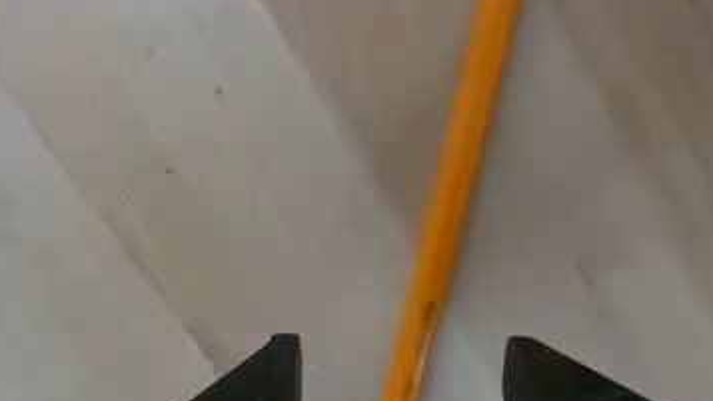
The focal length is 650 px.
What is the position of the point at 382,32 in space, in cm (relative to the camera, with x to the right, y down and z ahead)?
(0.4, -2.9, 11.4)

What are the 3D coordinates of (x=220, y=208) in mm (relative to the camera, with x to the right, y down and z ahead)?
(-25, 2, 118)

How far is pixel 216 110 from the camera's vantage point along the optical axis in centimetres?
11.4

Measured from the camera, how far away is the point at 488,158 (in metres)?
0.120

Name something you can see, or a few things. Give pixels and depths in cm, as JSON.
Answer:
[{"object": "orange pencil", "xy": [458, 214], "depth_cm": 12.1}]

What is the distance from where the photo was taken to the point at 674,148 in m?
0.123

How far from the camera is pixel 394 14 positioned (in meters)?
0.114

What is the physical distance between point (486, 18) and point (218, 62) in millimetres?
47

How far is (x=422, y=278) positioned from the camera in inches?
4.81

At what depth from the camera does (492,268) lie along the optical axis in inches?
4.90

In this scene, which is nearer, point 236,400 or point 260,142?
point 236,400

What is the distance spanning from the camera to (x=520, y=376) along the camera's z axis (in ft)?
0.317

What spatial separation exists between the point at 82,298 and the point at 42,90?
38mm

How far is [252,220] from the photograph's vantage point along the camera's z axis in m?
0.119

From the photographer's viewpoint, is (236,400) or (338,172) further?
(338,172)

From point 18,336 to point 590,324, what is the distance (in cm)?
11.1

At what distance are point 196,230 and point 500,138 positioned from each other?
58 mm
